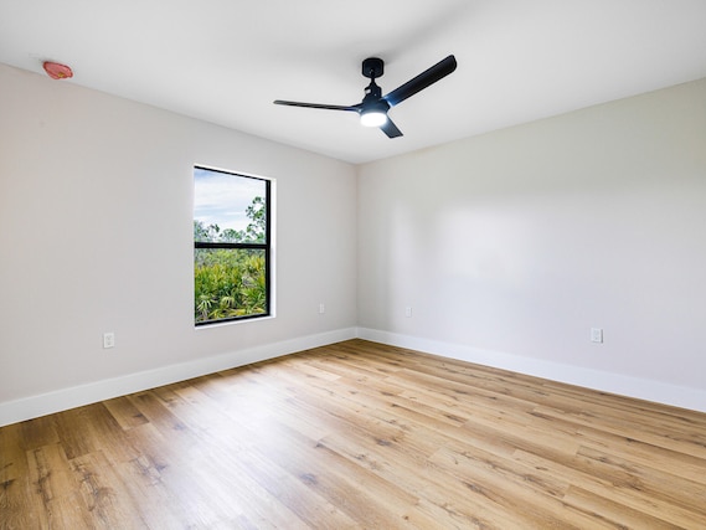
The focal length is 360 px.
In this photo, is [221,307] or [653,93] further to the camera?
[221,307]

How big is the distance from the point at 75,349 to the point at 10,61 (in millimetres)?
1993

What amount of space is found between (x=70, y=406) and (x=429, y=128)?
3813 millimetres

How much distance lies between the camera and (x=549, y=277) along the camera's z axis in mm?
3267

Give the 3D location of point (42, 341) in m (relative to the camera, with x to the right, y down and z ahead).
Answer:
(-2.19, 0.54, 2.53)

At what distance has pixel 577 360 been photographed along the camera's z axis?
123 inches

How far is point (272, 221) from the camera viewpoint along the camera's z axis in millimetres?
4020

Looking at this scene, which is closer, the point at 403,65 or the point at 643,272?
the point at 403,65

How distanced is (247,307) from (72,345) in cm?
155

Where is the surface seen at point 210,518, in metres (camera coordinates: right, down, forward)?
(-0.62, 1.10, 1.55)

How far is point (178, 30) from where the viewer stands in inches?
80.2

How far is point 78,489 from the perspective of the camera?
174cm

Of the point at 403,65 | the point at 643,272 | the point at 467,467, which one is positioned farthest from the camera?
the point at 643,272

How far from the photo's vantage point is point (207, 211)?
3534 millimetres

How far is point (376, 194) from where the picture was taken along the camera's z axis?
4.70m

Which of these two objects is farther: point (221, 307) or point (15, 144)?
point (221, 307)

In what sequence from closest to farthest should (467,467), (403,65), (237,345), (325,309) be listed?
(467,467)
(403,65)
(237,345)
(325,309)

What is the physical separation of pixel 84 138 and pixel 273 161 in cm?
169

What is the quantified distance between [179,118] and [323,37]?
1.77 m

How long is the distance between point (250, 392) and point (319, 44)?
8.50 feet

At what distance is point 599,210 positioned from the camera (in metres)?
2.99

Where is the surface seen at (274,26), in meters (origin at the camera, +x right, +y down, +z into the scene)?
(-0.44, -1.34, 2.00)

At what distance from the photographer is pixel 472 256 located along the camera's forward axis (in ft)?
12.5
